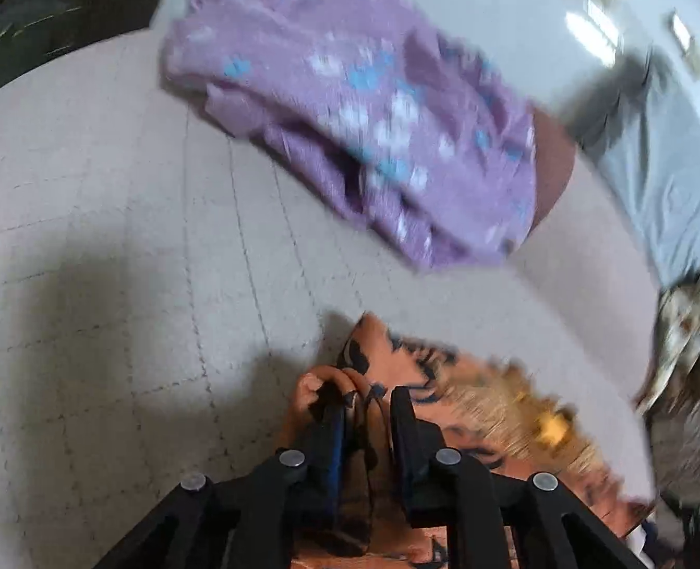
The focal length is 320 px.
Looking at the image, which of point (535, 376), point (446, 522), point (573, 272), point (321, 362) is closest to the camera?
point (446, 522)

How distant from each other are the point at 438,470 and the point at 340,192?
19.6 centimetres

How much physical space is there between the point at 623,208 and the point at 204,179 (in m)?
0.689

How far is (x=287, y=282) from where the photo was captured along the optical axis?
0.170m

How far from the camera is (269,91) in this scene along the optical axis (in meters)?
0.183

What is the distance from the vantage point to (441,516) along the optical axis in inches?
2.35

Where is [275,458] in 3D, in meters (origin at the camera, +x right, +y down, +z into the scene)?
(-0.020, 0.044, 0.072)

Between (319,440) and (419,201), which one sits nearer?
(319,440)

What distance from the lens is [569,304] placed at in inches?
17.44

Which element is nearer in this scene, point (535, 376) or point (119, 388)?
point (119, 388)

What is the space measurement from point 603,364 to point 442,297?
1.742ft

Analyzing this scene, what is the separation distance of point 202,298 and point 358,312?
0.090 m

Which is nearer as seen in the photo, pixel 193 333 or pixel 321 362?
pixel 193 333

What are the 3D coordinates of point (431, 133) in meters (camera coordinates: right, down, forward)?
(0.059, -0.114, 0.216)

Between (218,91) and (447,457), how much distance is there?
24.7 centimetres

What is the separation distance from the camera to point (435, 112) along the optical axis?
254 millimetres

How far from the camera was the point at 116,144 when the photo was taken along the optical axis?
151 mm

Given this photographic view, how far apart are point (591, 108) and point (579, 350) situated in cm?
51.3

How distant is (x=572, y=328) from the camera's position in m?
0.463

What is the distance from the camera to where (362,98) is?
0.631 feet

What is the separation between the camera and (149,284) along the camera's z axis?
4.90 inches

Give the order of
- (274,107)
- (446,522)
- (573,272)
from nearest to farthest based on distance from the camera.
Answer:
(446,522)
(274,107)
(573,272)

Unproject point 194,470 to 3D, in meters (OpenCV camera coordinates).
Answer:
(-0.059, 0.067, 0.094)
